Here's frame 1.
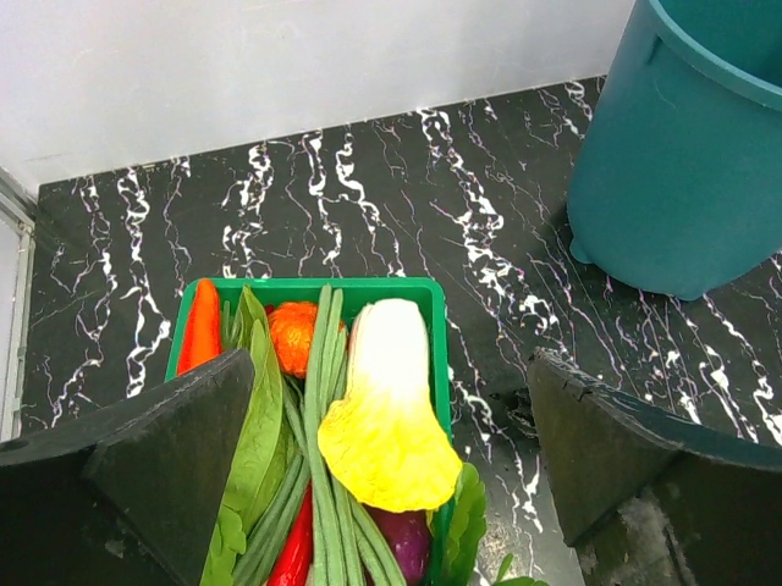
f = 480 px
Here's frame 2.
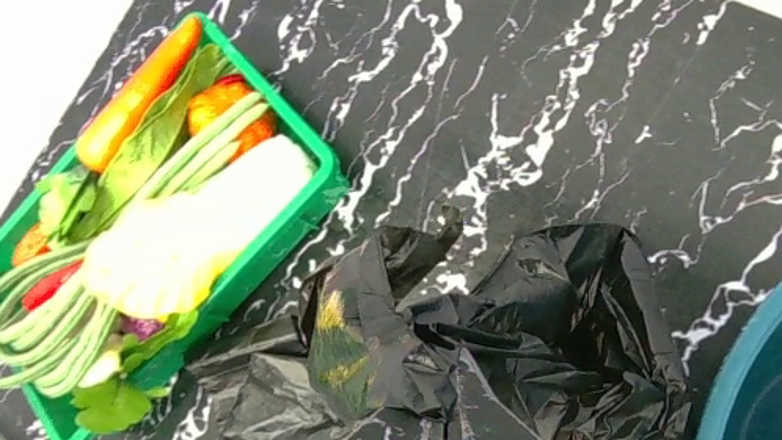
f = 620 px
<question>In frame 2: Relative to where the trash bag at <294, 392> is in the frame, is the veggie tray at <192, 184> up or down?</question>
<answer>up</answer>
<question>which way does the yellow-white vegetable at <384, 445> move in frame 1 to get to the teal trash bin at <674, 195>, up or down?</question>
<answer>up</answer>
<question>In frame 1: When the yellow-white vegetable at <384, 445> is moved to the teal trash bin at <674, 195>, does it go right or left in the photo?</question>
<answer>right</answer>
